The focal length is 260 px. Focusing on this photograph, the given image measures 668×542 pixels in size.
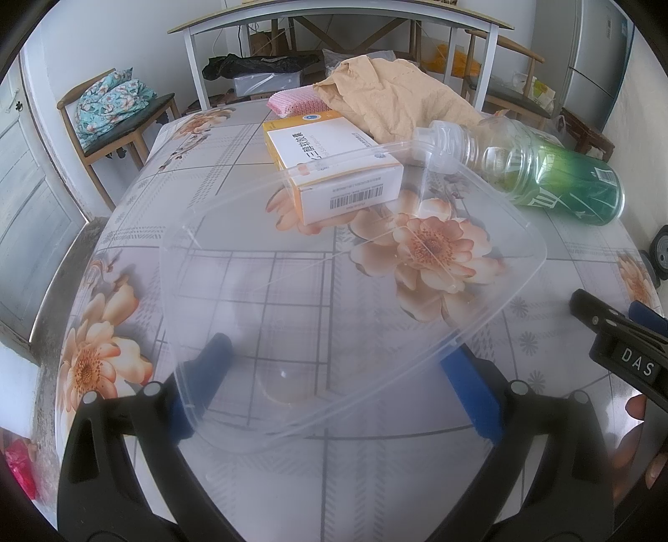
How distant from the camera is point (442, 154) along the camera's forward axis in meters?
0.152

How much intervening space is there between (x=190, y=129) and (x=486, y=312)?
0.387 metres

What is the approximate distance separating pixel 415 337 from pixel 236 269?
4.10 inches

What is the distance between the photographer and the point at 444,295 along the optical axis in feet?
0.428

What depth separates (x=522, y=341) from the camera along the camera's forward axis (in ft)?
0.364

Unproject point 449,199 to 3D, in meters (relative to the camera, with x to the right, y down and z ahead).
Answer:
(0.087, -0.050, 0.179)

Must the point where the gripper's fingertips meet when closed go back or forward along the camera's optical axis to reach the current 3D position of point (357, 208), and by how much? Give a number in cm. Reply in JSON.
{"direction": "forward", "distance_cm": 3.4}

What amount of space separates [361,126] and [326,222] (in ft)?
0.299

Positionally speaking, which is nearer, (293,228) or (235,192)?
(293,228)

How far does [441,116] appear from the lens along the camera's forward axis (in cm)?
16.9

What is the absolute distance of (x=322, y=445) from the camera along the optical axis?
3.48 inches

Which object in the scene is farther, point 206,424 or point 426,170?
point 426,170

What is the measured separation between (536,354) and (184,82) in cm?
195.7

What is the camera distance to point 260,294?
0.132 meters

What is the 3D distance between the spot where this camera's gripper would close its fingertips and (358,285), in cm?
2.7

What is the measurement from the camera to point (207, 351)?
0.092 m

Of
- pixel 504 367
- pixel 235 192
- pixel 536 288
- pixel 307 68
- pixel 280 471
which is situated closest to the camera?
pixel 280 471

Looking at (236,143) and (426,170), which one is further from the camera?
(236,143)

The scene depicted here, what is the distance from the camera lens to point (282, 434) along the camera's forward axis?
91mm

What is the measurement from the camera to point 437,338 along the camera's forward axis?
0.116m

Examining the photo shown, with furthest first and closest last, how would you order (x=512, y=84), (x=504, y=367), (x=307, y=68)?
(x=512, y=84) → (x=307, y=68) → (x=504, y=367)

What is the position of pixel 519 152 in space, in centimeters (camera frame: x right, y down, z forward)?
(12.4, -7.6, 12.8)

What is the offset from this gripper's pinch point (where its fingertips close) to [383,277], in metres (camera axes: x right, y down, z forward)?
(0.026, -0.028, 0.007)

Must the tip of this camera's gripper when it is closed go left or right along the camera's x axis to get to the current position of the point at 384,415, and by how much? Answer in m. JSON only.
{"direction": "right", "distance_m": 0.021}

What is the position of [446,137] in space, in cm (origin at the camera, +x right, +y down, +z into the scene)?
(7.5, -8.5, 14.6)

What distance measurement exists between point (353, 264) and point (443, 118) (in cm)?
14.4

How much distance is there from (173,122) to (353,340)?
490 millimetres
